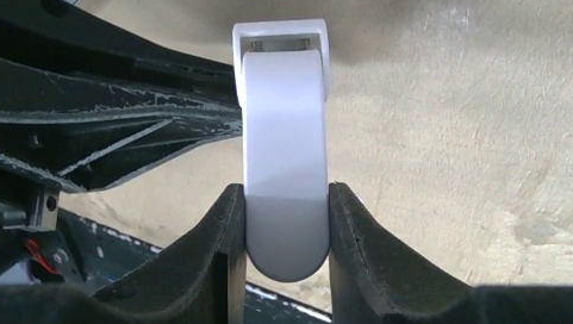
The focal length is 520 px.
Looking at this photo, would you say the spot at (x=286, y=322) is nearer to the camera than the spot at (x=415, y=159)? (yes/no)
no

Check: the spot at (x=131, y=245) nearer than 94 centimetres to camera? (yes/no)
yes

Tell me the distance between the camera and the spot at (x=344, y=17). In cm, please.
Close to 20.3 centimetres.

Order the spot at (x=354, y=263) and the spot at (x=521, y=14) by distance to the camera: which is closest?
It looks like the spot at (x=354, y=263) is nearer.

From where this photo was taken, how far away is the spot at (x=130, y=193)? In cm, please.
Its depth is about 37.6 centimetres.

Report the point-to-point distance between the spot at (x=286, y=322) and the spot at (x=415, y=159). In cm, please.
I'd say 17.6 centimetres.

